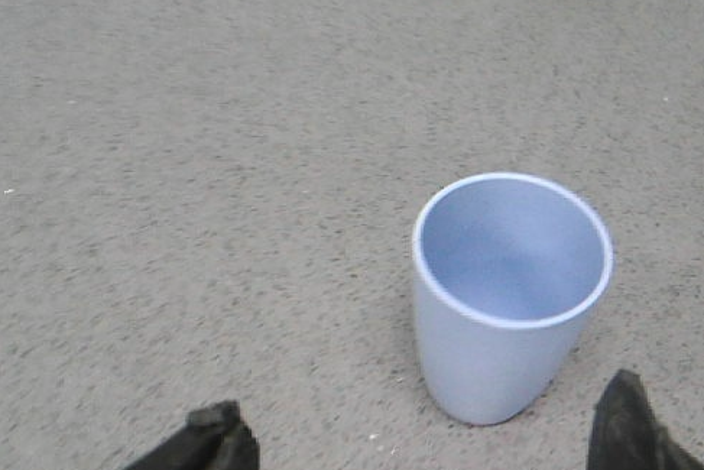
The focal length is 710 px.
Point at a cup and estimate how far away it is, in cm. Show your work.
Position in the image: (512, 253)
Endpoints: (510, 172), (517, 412)
Apparent size = sqrt((517 - 510)^2 + (412 - 172)^2) = 240 px
Actual size ≈ 11.0 cm
Distance from the camera = focal length * actual size / apparent size = 710 * 11.0 / 240 = 32.5 cm
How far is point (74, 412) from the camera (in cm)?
33.7
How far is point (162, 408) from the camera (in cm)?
34.1
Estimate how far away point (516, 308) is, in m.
0.354
